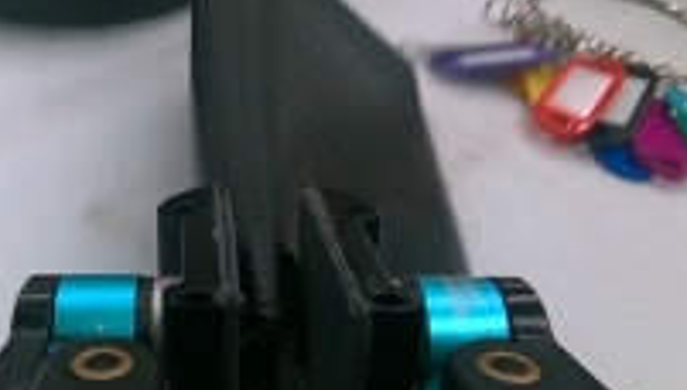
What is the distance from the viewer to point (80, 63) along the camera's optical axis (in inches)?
10.54

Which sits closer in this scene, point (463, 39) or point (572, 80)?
point (572, 80)

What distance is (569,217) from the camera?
0.26 meters

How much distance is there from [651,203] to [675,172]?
0.058 feet

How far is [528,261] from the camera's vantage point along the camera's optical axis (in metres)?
0.24

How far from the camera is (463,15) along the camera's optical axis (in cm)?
36.1

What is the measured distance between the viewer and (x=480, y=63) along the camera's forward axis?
310mm

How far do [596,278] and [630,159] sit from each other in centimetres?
6.7

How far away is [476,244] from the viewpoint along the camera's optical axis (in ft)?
0.79

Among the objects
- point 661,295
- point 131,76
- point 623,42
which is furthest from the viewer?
point 623,42

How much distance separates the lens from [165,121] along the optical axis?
25.2cm

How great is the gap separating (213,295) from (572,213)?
0.20 m

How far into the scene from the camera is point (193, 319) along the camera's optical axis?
80 millimetres

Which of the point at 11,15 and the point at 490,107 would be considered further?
the point at 490,107

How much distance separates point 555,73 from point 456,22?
0.06 meters

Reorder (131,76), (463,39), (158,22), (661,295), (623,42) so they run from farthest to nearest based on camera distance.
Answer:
1. (623,42)
2. (463,39)
3. (158,22)
4. (131,76)
5. (661,295)

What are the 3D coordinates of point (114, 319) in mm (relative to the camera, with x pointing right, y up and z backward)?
(-26, -14, -82)

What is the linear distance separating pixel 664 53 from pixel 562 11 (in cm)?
4.9

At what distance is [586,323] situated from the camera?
0.737ft

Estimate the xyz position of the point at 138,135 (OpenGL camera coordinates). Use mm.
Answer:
(-69, 20, -243)

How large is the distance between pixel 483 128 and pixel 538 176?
0.03 meters

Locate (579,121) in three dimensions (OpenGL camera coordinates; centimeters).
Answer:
(8.2, 2.6, -28.9)
